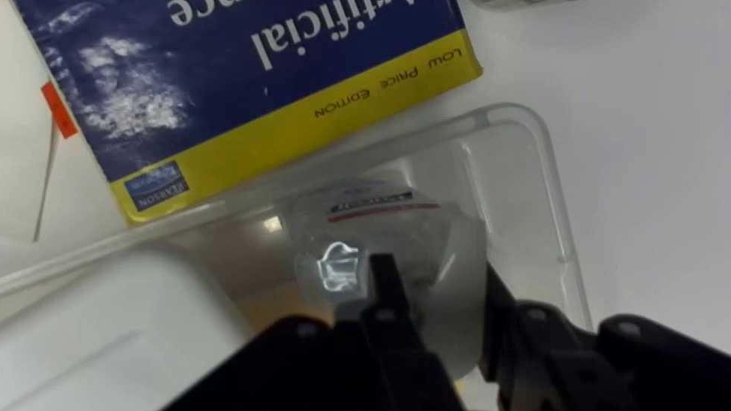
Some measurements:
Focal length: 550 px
<question>Given the surface at (327, 128) and the surface at (441, 116), return the one closer to the camera.</question>
<answer>surface at (327, 128)</answer>
<question>Looking at this photo, what's the depth of the surface at (140, 146)? [cm] Number only.</question>
<answer>24.5</answer>
<question>Who's farther from the camera here, the surface at (21, 370) or the surface at (231, 252)?</question>
<answer>surface at (231, 252)</answer>
<question>What's the z-distance of the surface at (561, 36) from the camera? [cm] Number only.</question>
<answer>32.9</answer>
<question>Estimate the distance that separates the surface at (140, 146) and the surface at (21, 370). [cm] Number only.</question>
<answer>11.0</answer>
<question>What's the camera depth reading for the surface at (595, 95)? [cm] Number only.</question>
<answer>33.9</answer>
<question>Distance from the surface at (327, 128) to the surface at (595, 95)? [cm] Number only.</question>
<answer>17.3</answer>
